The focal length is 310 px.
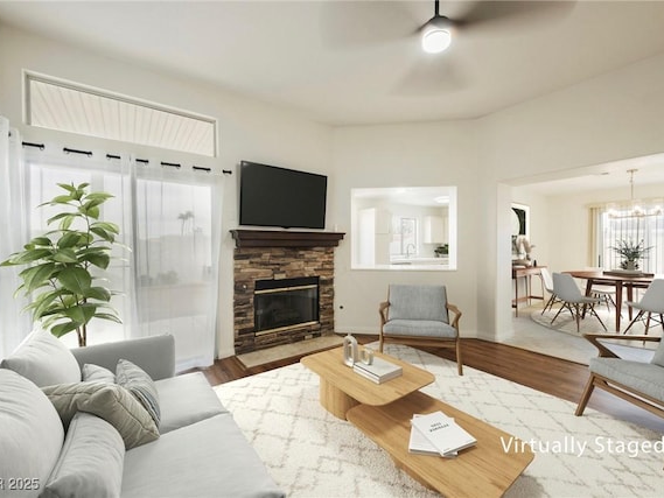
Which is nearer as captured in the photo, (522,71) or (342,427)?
(342,427)

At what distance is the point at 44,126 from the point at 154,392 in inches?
104

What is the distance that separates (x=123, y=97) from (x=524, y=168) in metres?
4.48

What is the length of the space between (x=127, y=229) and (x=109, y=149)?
2.49 ft

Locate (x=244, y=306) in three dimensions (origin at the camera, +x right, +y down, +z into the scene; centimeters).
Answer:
(-105, 69, 377)

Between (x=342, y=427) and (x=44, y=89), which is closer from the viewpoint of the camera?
(x=342, y=427)

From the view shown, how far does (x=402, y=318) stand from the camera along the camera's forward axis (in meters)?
3.60

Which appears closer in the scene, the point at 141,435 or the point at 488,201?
the point at 141,435

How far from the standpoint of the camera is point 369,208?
6.26 meters

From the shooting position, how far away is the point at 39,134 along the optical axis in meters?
2.73

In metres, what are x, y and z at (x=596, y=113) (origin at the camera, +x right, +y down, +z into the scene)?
(2.75, -1.40, 3.05)

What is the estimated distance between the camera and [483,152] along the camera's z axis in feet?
13.5

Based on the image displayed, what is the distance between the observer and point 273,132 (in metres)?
3.99

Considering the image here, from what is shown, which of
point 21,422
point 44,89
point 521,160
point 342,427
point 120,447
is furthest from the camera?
point 521,160

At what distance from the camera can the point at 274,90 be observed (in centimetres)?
354

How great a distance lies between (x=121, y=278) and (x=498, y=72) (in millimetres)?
4194

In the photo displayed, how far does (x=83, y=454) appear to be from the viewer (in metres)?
1.03

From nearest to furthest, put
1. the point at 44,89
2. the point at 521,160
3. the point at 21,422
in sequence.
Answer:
the point at 21,422
the point at 44,89
the point at 521,160

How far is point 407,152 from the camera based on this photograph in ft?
14.4

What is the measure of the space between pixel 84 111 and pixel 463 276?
15.4 feet

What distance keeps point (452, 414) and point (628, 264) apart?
4.98m

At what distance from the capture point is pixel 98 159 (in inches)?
114

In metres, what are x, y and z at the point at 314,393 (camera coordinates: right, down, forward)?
(-0.14, 1.26, 2.68)
